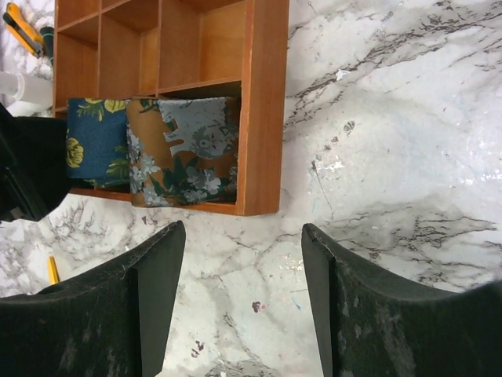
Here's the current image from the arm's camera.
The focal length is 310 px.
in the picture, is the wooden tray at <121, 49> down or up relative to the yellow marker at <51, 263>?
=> Up
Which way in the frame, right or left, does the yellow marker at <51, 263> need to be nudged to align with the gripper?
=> Right
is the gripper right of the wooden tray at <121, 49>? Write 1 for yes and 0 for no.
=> 1
